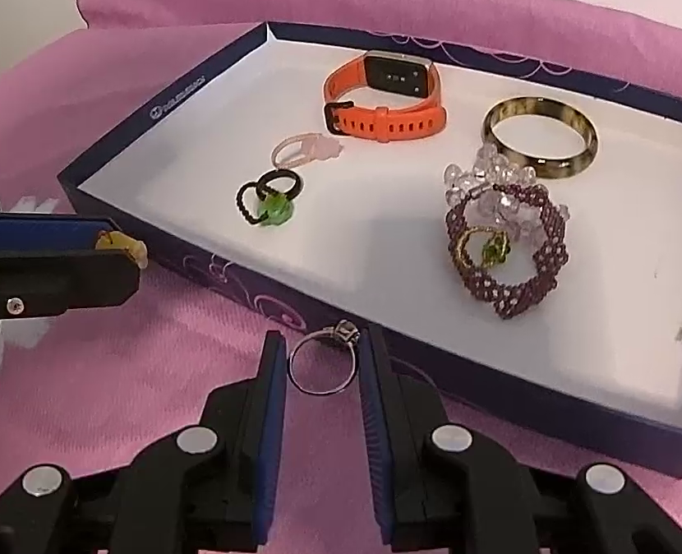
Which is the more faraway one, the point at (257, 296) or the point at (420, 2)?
point at (420, 2)
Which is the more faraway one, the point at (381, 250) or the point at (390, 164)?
point at (390, 164)
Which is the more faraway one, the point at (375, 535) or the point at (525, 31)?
point at (525, 31)
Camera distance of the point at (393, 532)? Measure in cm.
7.1
